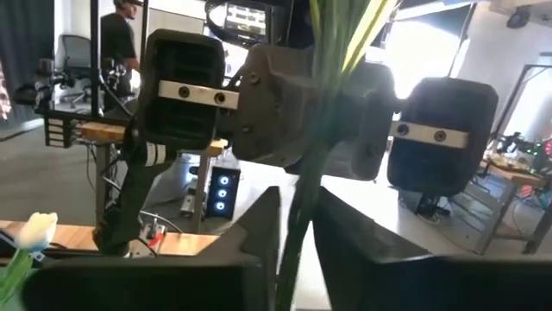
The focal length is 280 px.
Move the jaws to point at the white tulip at (35,234): how far each way?
a: 29.5 centimetres to the right; 15.1 centimetres down
b: 29.5 centimetres to the right; 15.1 centimetres up
c: 29.5 centimetres to the left; 15.1 centimetres up
d: 29.5 centimetres to the left; 15.1 centimetres down
d
